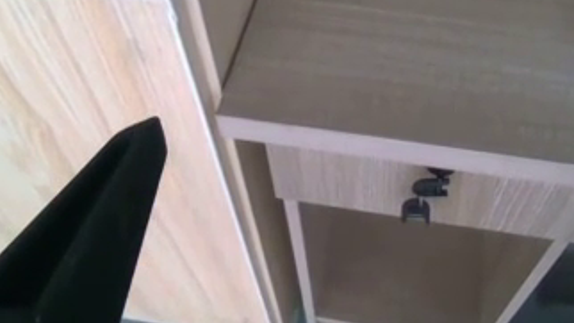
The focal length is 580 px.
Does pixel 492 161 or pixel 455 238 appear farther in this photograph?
pixel 455 238

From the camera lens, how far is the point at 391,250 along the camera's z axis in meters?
1.002

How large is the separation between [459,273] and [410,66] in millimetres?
609

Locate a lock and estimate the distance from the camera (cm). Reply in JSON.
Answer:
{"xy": [428, 190], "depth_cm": 46.2}

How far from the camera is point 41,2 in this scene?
39.0 centimetres

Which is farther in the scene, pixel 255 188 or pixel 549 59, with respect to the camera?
pixel 255 188

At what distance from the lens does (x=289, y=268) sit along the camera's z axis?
2.898 ft

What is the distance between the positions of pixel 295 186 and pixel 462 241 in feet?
1.785

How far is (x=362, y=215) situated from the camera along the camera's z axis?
1.028m

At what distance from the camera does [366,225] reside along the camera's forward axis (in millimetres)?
1028

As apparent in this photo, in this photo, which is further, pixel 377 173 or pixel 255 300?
pixel 255 300

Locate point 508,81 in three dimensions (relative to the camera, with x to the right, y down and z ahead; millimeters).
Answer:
(176, -63, 448)

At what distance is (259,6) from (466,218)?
10.43 inches

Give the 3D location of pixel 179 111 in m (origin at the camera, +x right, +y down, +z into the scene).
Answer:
(-0.081, -0.038, 0.463)

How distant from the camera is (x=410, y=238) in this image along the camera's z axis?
1011mm

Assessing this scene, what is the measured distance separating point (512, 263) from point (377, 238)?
0.309 m

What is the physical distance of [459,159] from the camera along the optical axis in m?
0.424

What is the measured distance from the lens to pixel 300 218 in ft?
2.097
